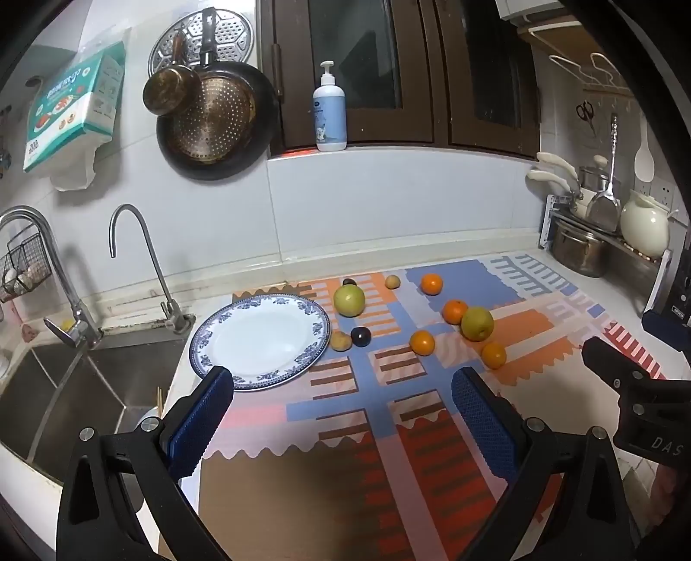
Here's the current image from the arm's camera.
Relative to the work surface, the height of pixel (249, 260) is 5.4 centimetres.
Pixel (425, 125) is 30.1 centimetres above the work surface.
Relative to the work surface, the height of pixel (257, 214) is 14.4 centimetres.
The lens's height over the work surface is 24.9 centimetres.
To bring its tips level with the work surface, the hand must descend 15.1 centimetres.
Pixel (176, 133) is 32.9 centimetres above the work surface.
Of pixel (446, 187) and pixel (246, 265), pixel (246, 265) is lower.
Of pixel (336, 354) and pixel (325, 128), pixel (336, 354) is lower.
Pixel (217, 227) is 13.4 centimetres above the work surface.
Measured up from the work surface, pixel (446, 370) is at 0.0 centimetres.
